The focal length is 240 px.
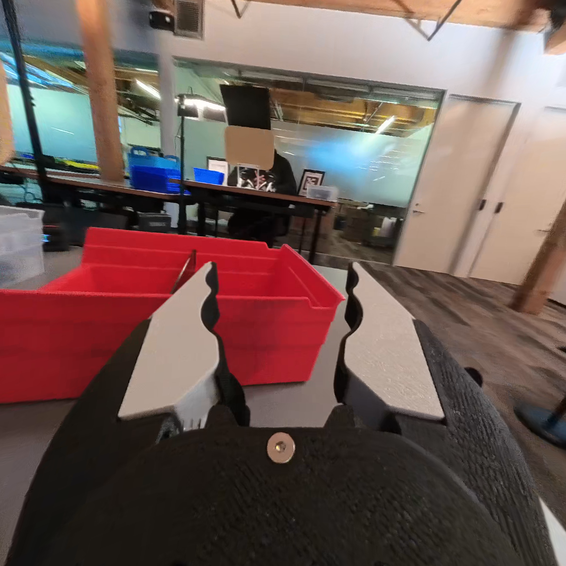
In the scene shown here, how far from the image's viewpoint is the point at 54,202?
1.928 metres

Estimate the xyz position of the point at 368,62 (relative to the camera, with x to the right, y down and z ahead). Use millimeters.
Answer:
(1100, -2846, 3072)

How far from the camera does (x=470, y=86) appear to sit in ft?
10.002

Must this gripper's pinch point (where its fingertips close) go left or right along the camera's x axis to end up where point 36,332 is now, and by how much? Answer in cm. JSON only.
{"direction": "left", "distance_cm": 16.5}

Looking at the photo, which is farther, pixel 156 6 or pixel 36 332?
pixel 156 6

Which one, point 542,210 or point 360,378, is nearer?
point 360,378

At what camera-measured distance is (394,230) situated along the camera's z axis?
12.895ft

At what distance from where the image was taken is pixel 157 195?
1.721 m

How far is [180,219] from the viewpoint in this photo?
2086mm

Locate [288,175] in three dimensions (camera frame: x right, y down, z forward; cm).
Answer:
(5.2, -103.0, 227.1)

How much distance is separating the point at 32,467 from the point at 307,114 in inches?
165.75

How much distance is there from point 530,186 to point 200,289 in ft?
16.466

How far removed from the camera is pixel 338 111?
3399 millimetres

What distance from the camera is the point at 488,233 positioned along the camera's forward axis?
3.621 meters

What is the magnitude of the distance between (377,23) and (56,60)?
188.73 inches

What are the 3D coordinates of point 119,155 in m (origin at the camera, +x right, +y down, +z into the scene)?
(-1.807, -1.409, 2.625)

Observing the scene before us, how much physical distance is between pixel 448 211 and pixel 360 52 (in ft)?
8.152

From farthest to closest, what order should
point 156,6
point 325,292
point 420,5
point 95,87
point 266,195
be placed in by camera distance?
1. point 156,6
2. point 420,5
3. point 95,87
4. point 266,195
5. point 325,292

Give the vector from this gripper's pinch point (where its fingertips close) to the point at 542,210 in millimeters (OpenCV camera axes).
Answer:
(3798, -1046, 3322)

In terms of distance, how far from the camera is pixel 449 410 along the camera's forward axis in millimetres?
60

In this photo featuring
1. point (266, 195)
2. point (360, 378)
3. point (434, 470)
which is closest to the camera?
point (434, 470)

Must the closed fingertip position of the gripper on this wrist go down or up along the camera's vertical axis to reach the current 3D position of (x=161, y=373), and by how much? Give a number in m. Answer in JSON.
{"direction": "down", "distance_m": 0.040}

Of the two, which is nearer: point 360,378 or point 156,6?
point 360,378

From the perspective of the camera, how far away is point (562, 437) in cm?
108.2

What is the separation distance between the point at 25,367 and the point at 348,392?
0.229 metres

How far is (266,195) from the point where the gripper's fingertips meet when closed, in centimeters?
160.8

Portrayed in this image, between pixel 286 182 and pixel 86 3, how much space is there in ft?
7.679
